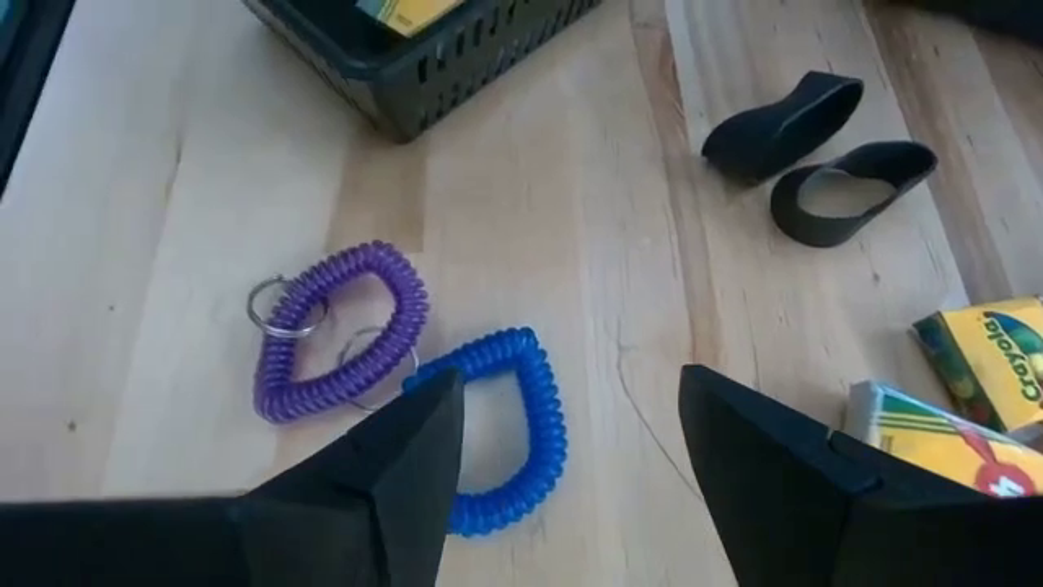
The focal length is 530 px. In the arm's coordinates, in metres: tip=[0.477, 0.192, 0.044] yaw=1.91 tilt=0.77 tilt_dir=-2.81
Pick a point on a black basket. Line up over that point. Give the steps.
Black basket: at (403, 79)
Spot straight below the gripper: (570, 420)
Gap right in the picture ≈ -0.046 m
Gap up in the picture ≈ 0.084 m
Picture right, in the arm's axes = (cos(yaw), sin(yaw)) = (cos(1.91), sin(1.91)) = (-0.333, 0.943)
Picture up, in the arm's axes = (-sin(yaw), cos(yaw)) = (-0.943, -0.333)
Move = gap right × picture right + gap up × picture up = -0.046 × (-0.333, 0.943) + 0.084 × (-0.943, -0.333) = (-0.064, -0.071) m
Goal = tip + move = (0.477, 0.192) + (-0.064, -0.071) = (0.413, 0.121) m
Length of the move = √((-0.064)² + (-0.071)²) = 0.096 m
Lined up to begin with (within 0.02 m)? 0.096 ≥ 0.02, so no
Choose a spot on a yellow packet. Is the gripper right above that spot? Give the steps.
Yellow packet: at (983, 341)
Spot straight below the gripper: (570, 420)
Gap right in the picture ≈ 0.122 m
Gap up in the picture ≈ 0.022 m
Picture right, in the arm's axes = (cos(yaw), sin(yaw)) = (cos(1.91), sin(1.91)) = (-0.333, 0.943)
Picture up, in the arm's axes = (-sin(yaw), cos(yaw)) = (-0.943, -0.333)
Move = gap right × picture right + gap up × picture up = 0.122 × (-0.333, 0.943) + 0.022 × (-0.943, -0.333) = (-0.061, 0.108) m
Goal = tip + move = (0.477, 0.192) + (-0.061, 0.108) = (0.416, 0.300) m
Length of the move = √((-0.061)² + 0.108²) = 0.124 m
Lined up (within 0.02 m)? 0.124 ≥ 0.02, so no
